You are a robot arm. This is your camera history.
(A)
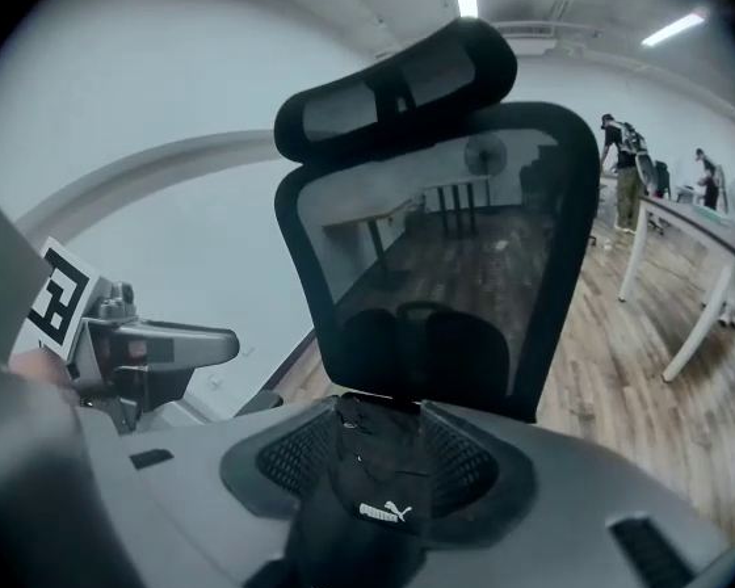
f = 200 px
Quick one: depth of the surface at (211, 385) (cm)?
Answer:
83.8
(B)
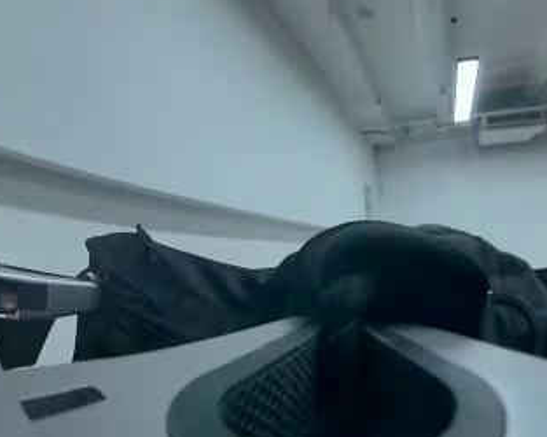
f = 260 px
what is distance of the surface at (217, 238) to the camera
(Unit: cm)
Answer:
153.1
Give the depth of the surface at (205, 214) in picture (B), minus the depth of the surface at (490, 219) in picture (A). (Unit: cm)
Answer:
124.3
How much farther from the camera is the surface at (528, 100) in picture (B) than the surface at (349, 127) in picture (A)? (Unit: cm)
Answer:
211.2
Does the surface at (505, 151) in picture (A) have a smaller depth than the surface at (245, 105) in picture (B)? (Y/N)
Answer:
Y
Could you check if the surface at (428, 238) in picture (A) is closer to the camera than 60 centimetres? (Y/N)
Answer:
Y
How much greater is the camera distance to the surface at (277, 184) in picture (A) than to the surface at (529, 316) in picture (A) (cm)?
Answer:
96.0
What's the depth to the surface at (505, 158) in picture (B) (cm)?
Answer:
287.9
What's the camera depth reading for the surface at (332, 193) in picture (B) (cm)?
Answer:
256.5
